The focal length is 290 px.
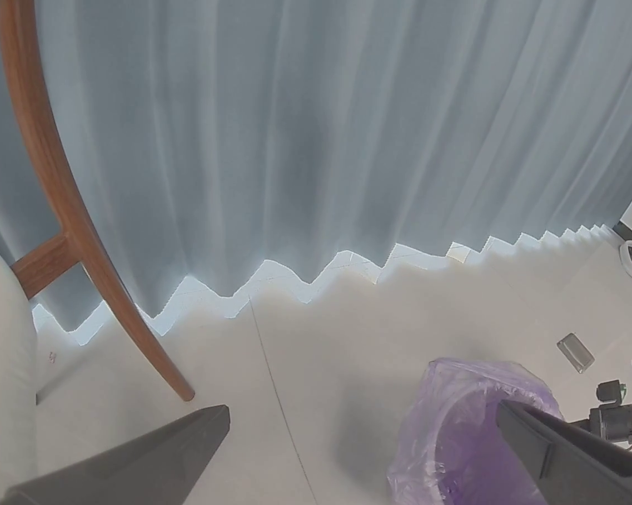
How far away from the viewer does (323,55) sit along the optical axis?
0.418 meters

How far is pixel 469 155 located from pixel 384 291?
423 millimetres

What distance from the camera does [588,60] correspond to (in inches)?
19.81

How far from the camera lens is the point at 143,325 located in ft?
1.116

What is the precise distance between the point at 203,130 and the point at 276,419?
50.0cm

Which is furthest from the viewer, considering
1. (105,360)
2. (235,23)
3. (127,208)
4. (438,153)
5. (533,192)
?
(533,192)

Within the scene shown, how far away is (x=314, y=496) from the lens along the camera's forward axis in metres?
0.385

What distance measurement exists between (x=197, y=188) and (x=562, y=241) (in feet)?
5.057

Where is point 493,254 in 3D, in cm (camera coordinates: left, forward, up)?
(-65.7, 95.3, -0.4)

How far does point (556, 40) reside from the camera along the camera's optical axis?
449 mm

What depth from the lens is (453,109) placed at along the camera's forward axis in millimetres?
595

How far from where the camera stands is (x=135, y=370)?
20.40 inches

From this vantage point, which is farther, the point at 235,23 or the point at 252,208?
the point at 252,208

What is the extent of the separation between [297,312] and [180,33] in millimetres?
590

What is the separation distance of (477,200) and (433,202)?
6.78 inches

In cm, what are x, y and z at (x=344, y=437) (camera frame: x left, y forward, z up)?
(-4.4, 46.8, -33.8)

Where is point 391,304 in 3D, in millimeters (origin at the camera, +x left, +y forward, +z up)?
(-194, 730, -136)

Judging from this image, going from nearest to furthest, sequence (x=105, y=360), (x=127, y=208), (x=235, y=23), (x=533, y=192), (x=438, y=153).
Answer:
(x=235, y=23)
(x=127, y=208)
(x=105, y=360)
(x=438, y=153)
(x=533, y=192)

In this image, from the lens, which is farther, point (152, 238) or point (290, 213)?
point (290, 213)

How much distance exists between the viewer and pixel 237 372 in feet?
1.808

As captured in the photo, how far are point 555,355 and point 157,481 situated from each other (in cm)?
94.2

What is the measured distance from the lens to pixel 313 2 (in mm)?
373
